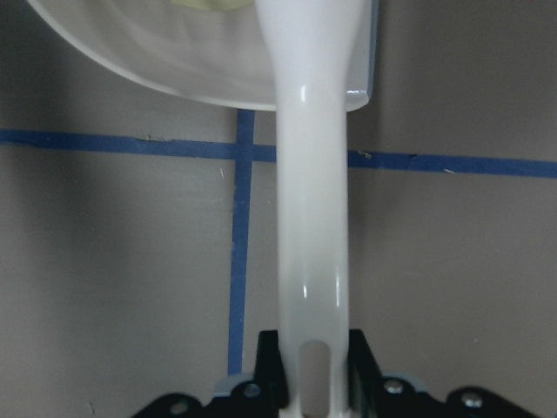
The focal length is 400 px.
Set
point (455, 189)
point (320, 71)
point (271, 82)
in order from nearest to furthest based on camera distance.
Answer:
point (320, 71) → point (271, 82) → point (455, 189)

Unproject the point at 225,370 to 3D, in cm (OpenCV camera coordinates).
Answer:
(-3.7, 11.1, 27.9)

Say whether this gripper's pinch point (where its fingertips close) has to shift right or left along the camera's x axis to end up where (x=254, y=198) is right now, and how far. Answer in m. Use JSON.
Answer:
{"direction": "left", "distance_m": 0.027}

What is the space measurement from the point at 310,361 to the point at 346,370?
0.01 m

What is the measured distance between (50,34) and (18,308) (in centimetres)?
17.4

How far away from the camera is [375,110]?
0.23 meters

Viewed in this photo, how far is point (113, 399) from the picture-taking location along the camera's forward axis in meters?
0.29

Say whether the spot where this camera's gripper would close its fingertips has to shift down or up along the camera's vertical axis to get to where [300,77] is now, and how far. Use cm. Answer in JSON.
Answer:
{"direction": "up", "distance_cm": 10.2}

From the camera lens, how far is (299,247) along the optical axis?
0.14m

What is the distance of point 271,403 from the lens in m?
0.11

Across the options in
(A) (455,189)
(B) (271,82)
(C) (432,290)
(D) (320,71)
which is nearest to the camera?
(D) (320,71)

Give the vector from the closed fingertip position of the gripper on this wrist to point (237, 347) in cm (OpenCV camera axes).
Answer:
(-4.1, 3.5, 11.4)

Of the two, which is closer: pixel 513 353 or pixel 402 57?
pixel 402 57

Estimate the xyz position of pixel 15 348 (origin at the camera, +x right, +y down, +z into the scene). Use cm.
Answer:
(-18.0, 9.5, 27.4)

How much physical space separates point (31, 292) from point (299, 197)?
0.22 m

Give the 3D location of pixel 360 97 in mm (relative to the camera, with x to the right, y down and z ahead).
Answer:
(45, -62, 222)

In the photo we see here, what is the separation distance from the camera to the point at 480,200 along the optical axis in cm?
24.2

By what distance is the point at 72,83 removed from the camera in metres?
0.22

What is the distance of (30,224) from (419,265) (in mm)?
242

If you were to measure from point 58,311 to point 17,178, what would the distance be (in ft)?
0.29

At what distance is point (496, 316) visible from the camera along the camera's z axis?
0.27 m

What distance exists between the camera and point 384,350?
0.899ft

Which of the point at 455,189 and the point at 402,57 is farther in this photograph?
the point at 455,189

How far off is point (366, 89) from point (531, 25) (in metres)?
0.09

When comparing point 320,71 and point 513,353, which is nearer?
point 320,71

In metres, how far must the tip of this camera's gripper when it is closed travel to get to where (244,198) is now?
0.11

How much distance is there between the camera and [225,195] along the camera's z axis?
242 mm
